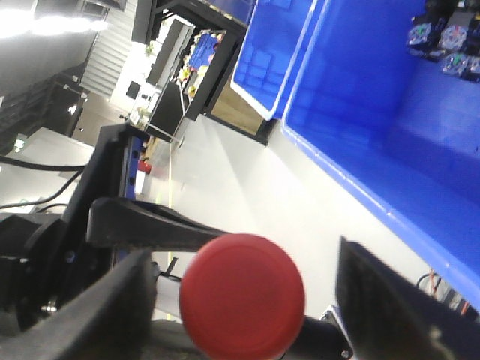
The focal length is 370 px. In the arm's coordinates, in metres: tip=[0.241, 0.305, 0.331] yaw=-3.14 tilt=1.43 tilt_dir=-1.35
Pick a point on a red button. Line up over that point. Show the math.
Red button: pixel (242, 294)
Spot straight below the gripper: (247, 272)
Gap right in the image ≈ 0.000 m
Gap up in the image ≈ -0.009 m
Image right, in the arm's axes = (cos(yaw), sin(yaw)) = (cos(-3.14), sin(-3.14)) = (-1.000, -0.002)
Image up, in the arm's axes = (-sin(yaw), cos(yaw)) = (0.002, -1.000)
Move = gap right × image right + gap up × image up = 0.000 × (-1.000, -0.002) + (-0.009) × (0.002, -1.000) = (0.000, 0.009) m
Target = tip + move = (0.241, 0.305) + (0.000, 0.009) = (0.241, 0.314) m
Length of the move = √(0.000² + 0.009²) = 0.009 m
Lined up to begin with (within 0.02 m)? 0.009 < 0.02, so yes
